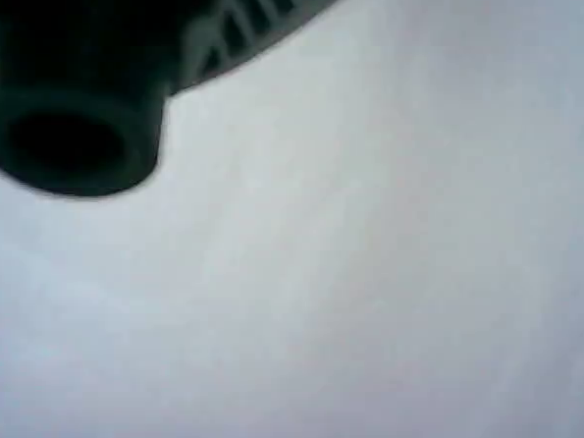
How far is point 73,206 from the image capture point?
8.92 inches

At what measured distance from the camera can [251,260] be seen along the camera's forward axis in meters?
0.236

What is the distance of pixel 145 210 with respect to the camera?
9.00 inches

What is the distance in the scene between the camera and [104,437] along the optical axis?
0.260m

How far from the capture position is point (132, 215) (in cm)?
22.9

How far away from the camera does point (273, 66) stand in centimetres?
21.3

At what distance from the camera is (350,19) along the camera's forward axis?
0.208 m

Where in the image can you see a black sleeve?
(69, 135)
